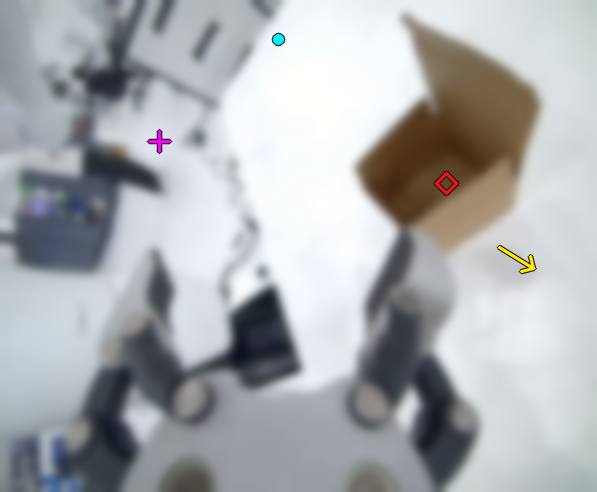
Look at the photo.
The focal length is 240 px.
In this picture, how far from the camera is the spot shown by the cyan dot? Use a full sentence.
The estimated depth of the spot shown by the cyan dot from the camera is 45.0 cm.
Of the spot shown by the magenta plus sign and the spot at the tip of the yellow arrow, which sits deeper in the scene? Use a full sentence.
Given the spot shown by the magenta plus sign and the spot at the tip of the yellow arrow, the farther one from the lens is the spot shown by the magenta plus sign.
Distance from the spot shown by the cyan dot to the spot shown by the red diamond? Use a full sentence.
In the real scene, the spot shown by the red diamond and the spot shown by the cyan dot are separated by 45.0 cm, point to point.
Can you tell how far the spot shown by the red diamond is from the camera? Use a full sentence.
Along the camera's viewing axis, the spot shown by the red diamond is 24.2 cm out.
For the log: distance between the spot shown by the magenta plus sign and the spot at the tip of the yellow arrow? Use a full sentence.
Going straight from the spot shown by the magenta plus sign to the spot at the tip of the yellow arrow covers 346.3 cm.
